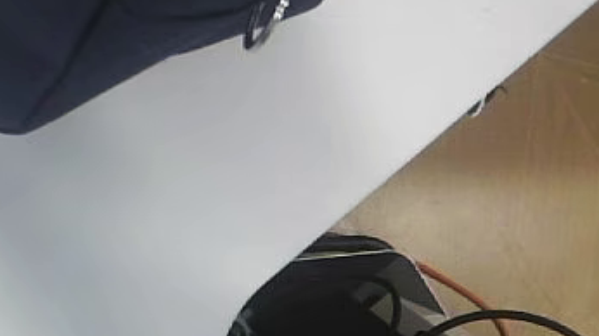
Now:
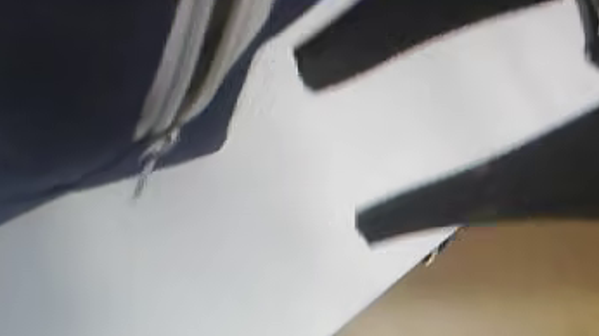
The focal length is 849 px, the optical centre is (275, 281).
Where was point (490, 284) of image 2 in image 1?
[530, 159]
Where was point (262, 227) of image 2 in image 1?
[301, 74]
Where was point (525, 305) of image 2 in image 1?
[565, 180]
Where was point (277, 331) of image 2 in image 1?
[319, 187]
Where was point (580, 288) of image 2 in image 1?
out of view
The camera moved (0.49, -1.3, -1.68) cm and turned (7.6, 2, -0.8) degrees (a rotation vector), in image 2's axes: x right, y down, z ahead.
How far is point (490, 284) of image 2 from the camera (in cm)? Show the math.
Match in image 1: (530, 159)
Lens distortion: small
With the camera's turn undone = (530, 159) rotated by (-7.6, -2, 0.8) degrees = (497, 276)
Shift in y = 276 − 284 = -8 px, too small to triangulate
Depth ≈ 135.2 cm
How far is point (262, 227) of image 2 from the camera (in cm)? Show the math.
Match in image 1: (301, 74)
Lens distortion: small
With the camera's turn undone = (301, 74) rotated by (-7.6, -2, 0.8) degrees = (273, 190)
Shift in y = 190 − 227 = -37 px
Pixels from centre = 190 − 281 = -91 px
Depth = (focal length × move down − pixels from centre × move ahead) ÷ shift = (849 × (-1.3) − (-91) × (-1.68)) ÷ (-37) = (-1103.7 − 152.88) ÷ (-37) = -1256.58 ÷ (-37) = 34.0 cm
